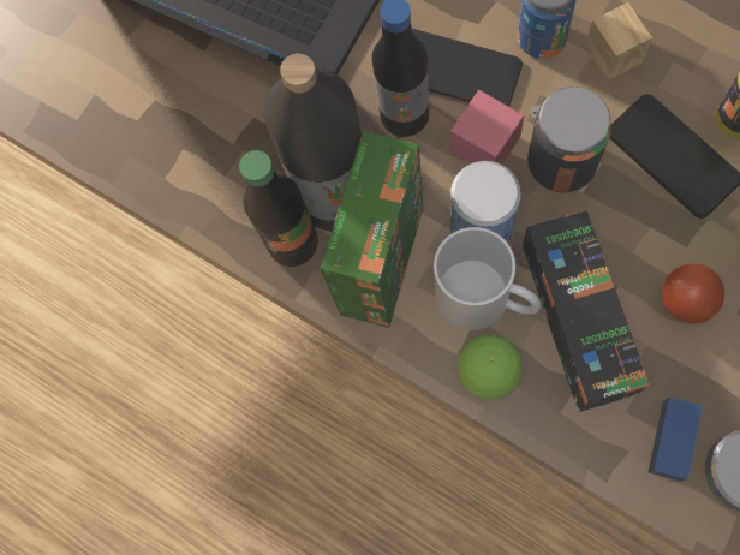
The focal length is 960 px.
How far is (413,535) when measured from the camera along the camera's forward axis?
5.317ft

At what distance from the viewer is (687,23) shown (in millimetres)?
1168

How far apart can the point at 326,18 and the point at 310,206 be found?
0.912ft

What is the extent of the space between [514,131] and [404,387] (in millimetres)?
713

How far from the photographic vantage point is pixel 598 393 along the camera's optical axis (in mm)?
983

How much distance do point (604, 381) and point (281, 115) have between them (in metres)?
0.426

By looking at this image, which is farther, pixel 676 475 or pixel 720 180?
pixel 720 180

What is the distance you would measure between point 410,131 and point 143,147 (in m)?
0.323

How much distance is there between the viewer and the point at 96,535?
65.42 inches

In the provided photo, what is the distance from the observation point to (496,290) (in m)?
1.088

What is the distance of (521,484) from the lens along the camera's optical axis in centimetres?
163.0

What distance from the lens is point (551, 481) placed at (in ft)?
5.339

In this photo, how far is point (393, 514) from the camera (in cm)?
163.3

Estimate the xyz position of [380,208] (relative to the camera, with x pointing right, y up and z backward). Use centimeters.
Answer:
(1.0, 6.7, -93.2)

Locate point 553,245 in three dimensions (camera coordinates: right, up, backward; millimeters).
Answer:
(198, 35, -1030)
